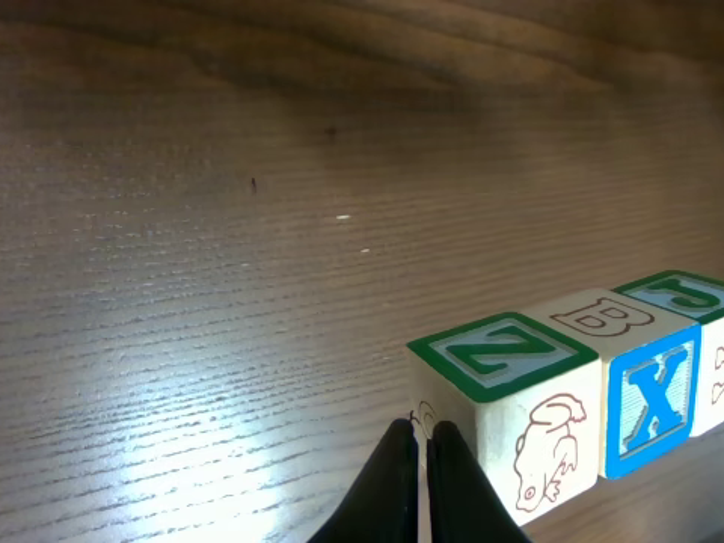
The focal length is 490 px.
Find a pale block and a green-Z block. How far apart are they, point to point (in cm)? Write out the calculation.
Pale block: pixel (643, 340), depth: about 10.1 cm
Green-Z block: pixel (503, 353), depth: about 10.0 cm
Offset in the image plane: about 3.0 cm
Depth offset = 10.1 - 10.0 = 0.1 cm
Distance = sqrt(offset in the image plane^2 + depth offset^2) = sqrt(3.0^2 + 0.1^2) = 3.0 cm
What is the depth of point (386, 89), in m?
0.207
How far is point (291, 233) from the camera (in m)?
0.198
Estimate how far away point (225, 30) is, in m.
0.175
